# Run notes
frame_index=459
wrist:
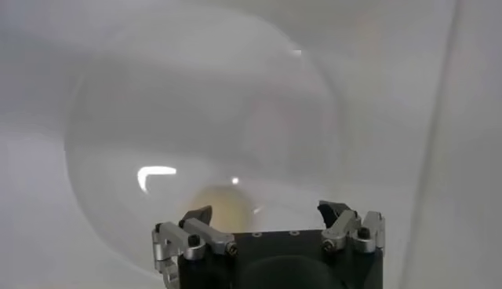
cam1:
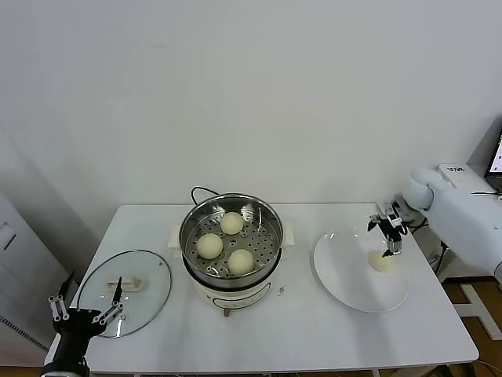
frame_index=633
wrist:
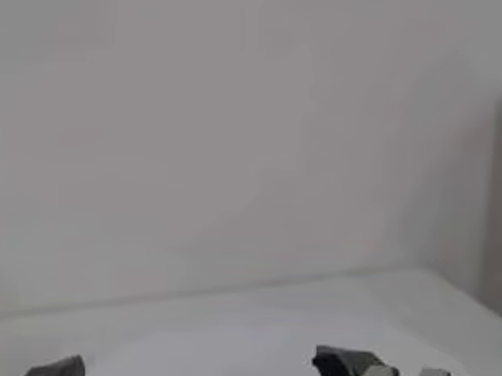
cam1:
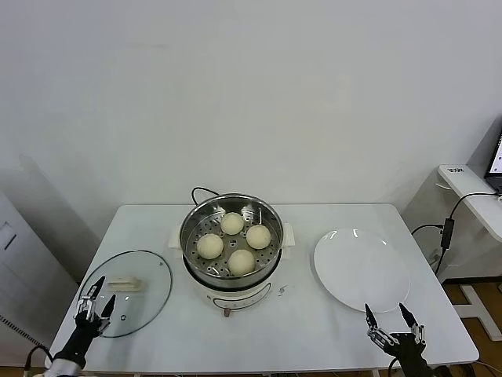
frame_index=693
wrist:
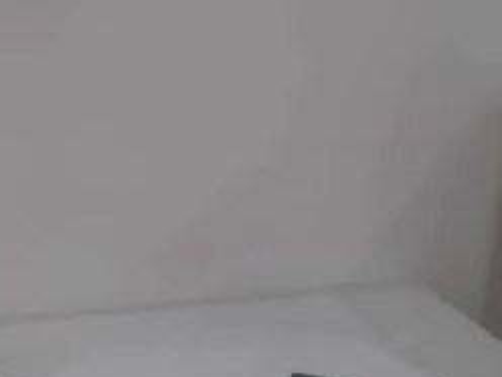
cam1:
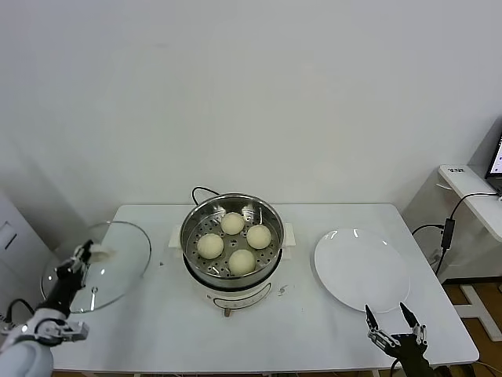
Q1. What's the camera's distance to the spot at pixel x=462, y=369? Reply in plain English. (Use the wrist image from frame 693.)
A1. Estimated at 0.577 metres.

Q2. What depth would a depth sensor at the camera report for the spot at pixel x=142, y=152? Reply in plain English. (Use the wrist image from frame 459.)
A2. Approximately 0.303 metres.

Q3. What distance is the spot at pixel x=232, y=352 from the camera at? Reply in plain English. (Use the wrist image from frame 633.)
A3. 0.507 metres, roughly.

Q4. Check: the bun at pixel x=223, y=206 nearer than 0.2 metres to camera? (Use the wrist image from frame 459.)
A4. No

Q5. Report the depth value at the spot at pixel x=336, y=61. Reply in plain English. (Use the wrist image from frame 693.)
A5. The camera is 0.724 metres from the spot at pixel x=336, y=61.

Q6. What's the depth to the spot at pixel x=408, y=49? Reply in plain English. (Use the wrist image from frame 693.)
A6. That's 0.738 metres.

